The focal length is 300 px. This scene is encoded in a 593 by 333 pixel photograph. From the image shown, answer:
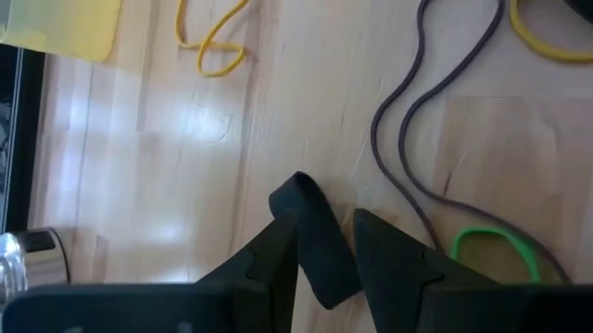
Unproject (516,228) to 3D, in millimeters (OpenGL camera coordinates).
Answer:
(71, -19, -98)

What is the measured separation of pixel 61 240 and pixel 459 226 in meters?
0.36

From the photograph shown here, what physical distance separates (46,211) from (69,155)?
0.08 metres

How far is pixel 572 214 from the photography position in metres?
0.09

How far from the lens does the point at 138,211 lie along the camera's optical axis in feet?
0.74

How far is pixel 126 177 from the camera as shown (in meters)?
0.24

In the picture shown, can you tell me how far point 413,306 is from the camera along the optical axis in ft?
0.20

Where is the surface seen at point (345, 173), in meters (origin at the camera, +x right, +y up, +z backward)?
(0.020, -0.002, -0.133)

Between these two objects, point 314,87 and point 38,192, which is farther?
point 38,192

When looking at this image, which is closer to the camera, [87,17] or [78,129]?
[87,17]

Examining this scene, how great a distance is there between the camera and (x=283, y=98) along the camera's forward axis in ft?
0.50

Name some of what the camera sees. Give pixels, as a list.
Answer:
- black band (313, 235)

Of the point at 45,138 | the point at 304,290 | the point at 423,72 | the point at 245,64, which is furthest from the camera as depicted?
the point at 45,138

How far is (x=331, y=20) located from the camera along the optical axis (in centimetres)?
14.0

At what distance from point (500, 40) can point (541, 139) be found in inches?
1.44

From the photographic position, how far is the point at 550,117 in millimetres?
94

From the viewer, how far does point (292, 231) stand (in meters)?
0.09
